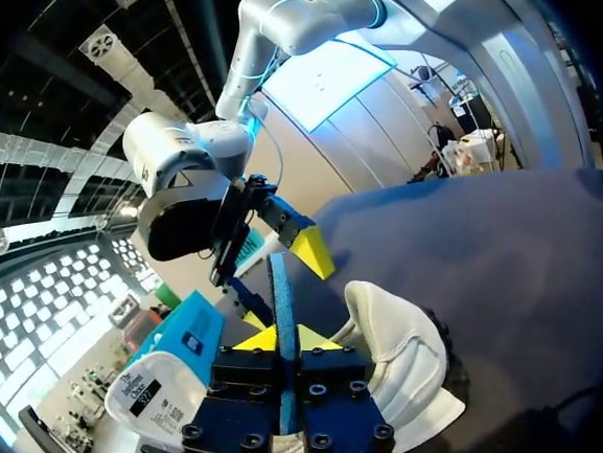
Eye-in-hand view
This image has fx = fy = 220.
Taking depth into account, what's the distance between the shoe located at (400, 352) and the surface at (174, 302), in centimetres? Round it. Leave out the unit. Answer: 502
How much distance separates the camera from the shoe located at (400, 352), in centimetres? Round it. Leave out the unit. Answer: 8
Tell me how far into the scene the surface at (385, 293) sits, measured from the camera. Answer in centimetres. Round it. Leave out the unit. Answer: 10
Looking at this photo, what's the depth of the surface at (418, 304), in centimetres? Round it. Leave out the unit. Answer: 21
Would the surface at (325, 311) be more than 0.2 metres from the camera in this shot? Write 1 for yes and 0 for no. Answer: 1
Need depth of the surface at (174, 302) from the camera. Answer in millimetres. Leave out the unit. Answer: 3968
